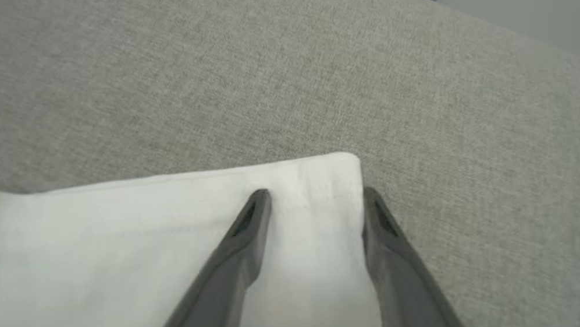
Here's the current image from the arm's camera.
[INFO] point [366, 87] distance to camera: 5 inches
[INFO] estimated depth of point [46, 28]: 5 inches
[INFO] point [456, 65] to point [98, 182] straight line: 6 inches
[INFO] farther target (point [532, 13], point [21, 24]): point [532, 13]
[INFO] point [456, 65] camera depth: 5 inches
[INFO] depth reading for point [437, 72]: 5 inches
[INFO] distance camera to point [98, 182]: 4 inches
